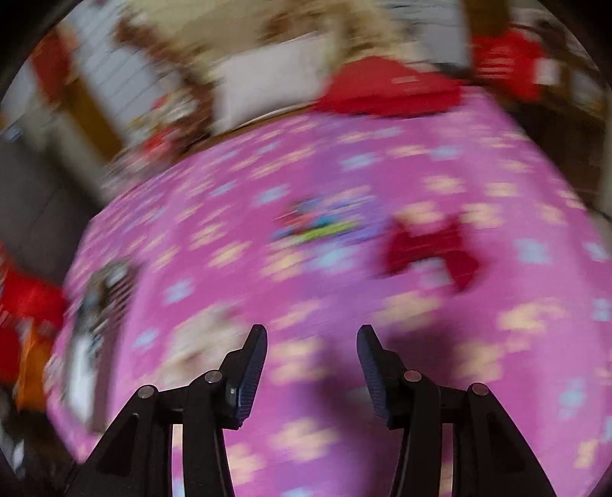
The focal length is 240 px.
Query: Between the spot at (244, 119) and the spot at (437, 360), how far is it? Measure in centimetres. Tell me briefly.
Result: Straight line: 87.4 cm.
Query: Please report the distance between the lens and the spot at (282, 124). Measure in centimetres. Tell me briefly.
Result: About 51.7 cm.
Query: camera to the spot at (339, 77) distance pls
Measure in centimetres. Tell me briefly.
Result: Roughly 47.8 cm.
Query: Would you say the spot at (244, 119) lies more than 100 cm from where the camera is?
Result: no
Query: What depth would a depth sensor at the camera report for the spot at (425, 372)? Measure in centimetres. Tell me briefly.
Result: I'd estimate 16.4 cm.
